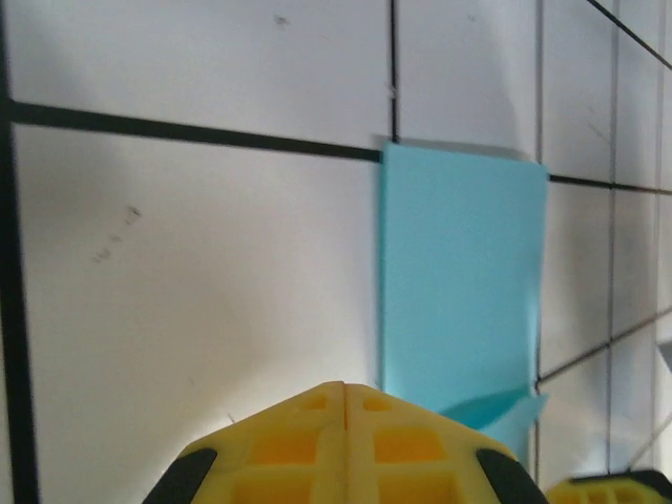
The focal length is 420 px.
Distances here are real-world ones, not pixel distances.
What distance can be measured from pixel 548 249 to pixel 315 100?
0.491 ft

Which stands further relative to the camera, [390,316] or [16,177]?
[390,316]

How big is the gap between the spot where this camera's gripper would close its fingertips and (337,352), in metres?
0.028

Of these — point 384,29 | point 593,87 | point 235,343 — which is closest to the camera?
point 235,343

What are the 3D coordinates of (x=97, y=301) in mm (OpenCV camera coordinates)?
(-47, 9, 81)

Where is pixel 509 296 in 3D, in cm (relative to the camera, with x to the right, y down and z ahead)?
(7.3, 1.8, 17.3)

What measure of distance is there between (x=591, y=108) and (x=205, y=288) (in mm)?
240

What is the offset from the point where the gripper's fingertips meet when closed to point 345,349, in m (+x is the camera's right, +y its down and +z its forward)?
(0.002, -0.006, 0.029)

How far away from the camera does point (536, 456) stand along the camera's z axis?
0.670 feet

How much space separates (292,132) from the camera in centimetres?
10.8

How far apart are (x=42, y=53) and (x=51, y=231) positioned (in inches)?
1.27

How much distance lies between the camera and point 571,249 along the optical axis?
0.222m

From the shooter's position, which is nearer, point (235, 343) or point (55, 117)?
point (55, 117)

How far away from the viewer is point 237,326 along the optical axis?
0.101 meters

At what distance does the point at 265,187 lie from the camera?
0.104m

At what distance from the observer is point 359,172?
12.4 cm

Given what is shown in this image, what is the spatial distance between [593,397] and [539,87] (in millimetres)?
186

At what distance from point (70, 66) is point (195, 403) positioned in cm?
7.4

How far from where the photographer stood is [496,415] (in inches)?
6.72

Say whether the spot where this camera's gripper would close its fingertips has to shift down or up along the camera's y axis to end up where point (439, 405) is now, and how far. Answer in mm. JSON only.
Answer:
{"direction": "down", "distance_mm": 21}

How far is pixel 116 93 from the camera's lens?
0.269 ft

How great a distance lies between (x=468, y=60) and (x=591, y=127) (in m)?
0.122

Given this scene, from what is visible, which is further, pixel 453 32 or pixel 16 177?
pixel 453 32

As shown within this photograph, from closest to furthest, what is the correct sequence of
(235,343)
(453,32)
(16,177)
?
1. (16,177)
2. (235,343)
3. (453,32)

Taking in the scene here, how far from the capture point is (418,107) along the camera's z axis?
0.139 metres

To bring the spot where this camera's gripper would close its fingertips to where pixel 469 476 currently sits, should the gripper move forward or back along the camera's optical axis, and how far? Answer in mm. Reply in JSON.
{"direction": "back", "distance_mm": 36}

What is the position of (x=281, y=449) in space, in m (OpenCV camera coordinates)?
(-0.009, 0.035, 0.073)
